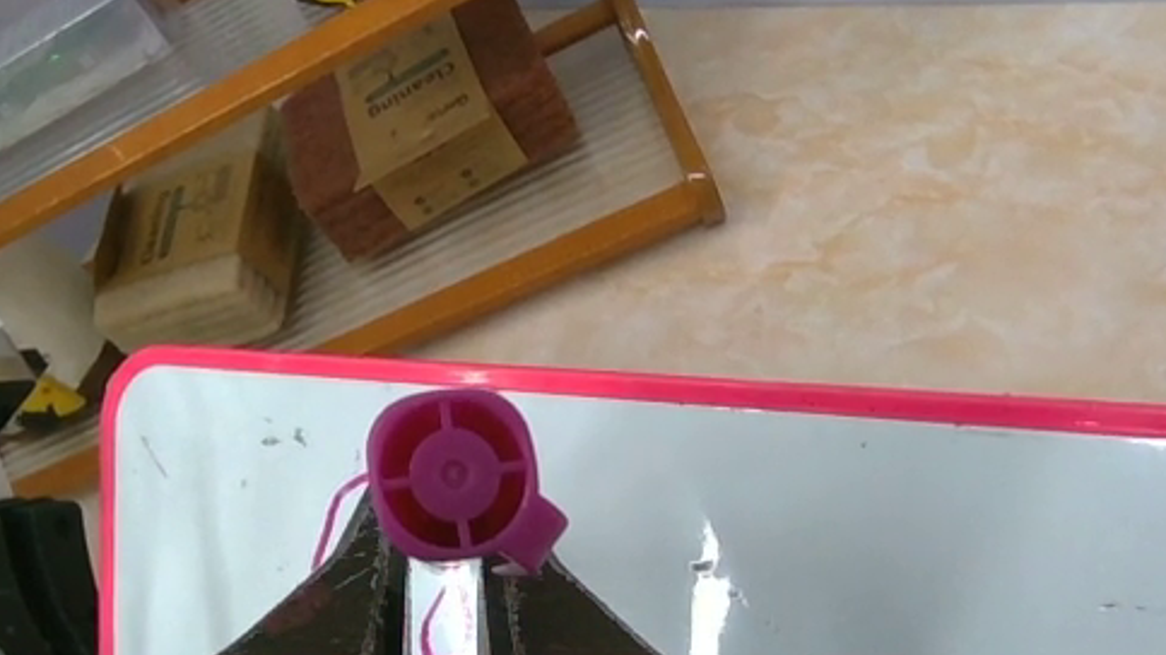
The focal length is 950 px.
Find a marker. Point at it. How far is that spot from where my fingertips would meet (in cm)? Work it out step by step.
Where the fingertips would meet: pixel (455, 500), depth ≈ 14.9 cm
Marker: pixel (446, 478), depth ≈ 9.9 cm
Forward = object depth - fingertip depth = 9.9 - 14.9 = -5.0 cm
Right of the fingertips ≈ 0.0 cm
Down from the fingertips ≈ -0.9 cm
Distance = sqrt(forward^2 + right^2 + down^2) = sqrt((-5.0)^2 + 0.0^2 + (-0.9)^2) = 5.1 cm
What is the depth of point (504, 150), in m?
0.492
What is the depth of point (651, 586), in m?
0.204
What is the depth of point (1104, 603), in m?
0.163
